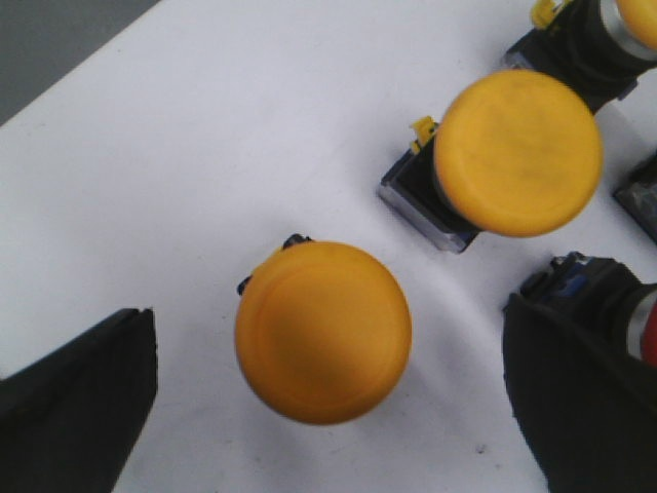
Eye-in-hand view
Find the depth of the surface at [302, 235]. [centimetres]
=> 18.3 centimetres
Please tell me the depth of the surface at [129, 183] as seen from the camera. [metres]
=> 0.181 metres
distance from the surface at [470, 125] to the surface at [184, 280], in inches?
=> 4.5 inches
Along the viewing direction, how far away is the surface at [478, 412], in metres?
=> 0.184 metres
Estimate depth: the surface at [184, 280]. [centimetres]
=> 18.0 centimetres
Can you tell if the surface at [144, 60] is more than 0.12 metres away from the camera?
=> Yes
